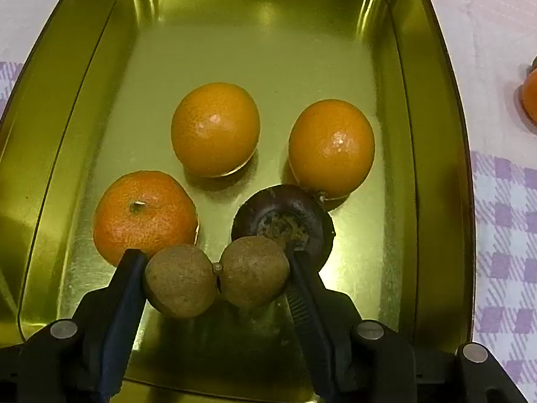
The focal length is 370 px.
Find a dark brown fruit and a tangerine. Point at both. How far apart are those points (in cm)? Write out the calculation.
Dark brown fruit: at (281, 212), depth ≈ 13.1 cm
Tangerine: at (145, 212), depth ≈ 12.6 cm
Offset across the image ≈ 4.8 cm
Depth offset = 13.1 − 12.6 = 0.5 cm
Straight-line distance = √(offset across the image² + depth offset²) = √(4.8² + 0.5²) = 4.8 cm
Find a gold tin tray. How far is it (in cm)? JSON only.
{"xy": [291, 9], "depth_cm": 20.2}
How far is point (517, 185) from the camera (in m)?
0.149
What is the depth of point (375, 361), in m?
0.064
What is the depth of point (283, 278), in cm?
10.4
